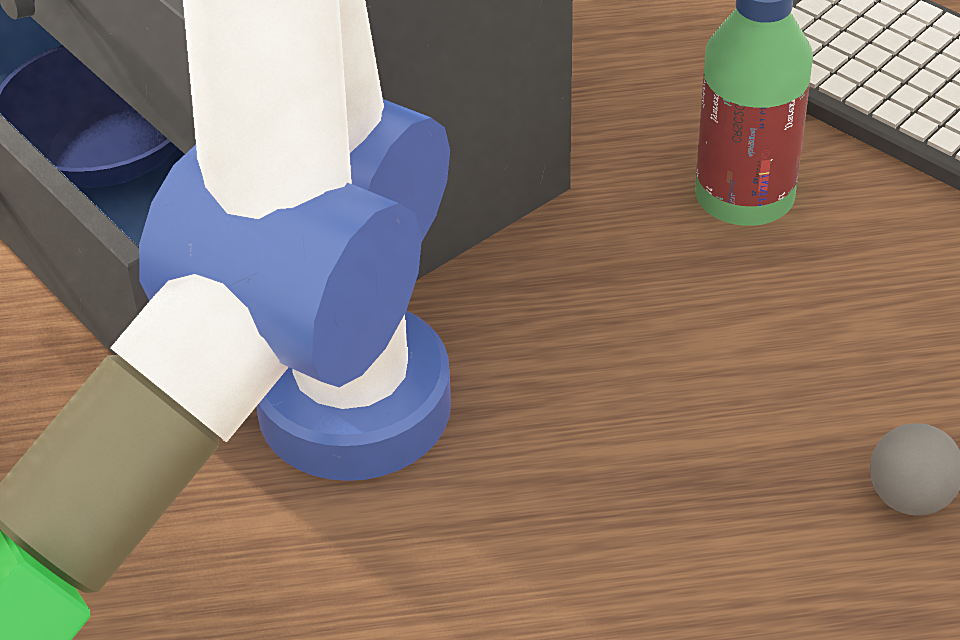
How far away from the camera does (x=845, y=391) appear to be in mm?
1016

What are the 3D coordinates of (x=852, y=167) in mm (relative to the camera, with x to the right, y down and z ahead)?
(218, -89, 1137)

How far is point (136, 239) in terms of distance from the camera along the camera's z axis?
1.093 metres

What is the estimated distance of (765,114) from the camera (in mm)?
1045

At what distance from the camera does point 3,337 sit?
1058mm

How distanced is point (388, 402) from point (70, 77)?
33.3 cm

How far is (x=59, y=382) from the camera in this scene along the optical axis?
3.392 feet

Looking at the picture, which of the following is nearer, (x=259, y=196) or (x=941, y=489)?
(x=259, y=196)

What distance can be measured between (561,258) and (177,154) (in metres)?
0.238

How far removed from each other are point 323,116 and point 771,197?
419 mm

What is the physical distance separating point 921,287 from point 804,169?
11.2 centimetres

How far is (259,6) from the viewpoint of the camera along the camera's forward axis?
716 millimetres

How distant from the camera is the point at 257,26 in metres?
0.718

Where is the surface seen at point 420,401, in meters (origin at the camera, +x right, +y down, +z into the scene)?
(-0.030, 0.041, 0.972)

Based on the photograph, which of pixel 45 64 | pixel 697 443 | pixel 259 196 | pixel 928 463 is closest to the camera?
pixel 259 196

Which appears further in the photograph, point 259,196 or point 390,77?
point 390,77

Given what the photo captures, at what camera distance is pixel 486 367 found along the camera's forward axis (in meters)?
1.034

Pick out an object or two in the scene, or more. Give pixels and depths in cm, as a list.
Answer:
- ball [916, 469]: 92.8 cm
